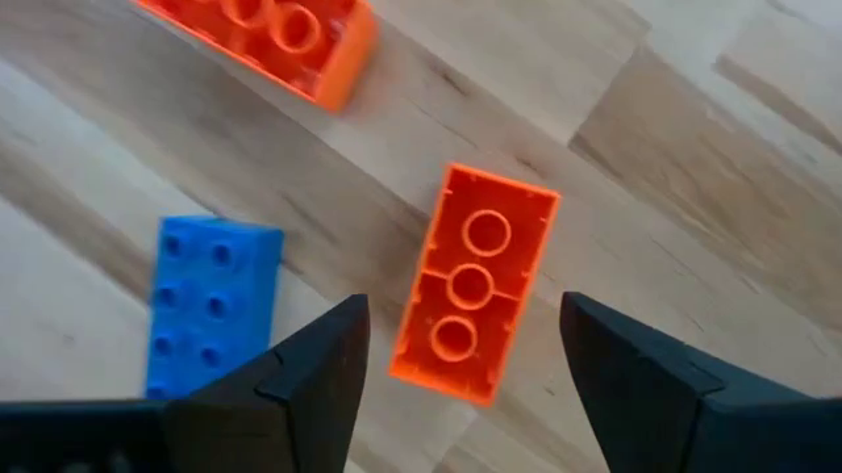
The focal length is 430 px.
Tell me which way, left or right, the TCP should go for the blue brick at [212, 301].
Left.

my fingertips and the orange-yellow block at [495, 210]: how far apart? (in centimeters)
Approximately 3.0 cm.

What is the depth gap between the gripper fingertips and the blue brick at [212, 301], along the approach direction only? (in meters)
Approximately 0.021 m.

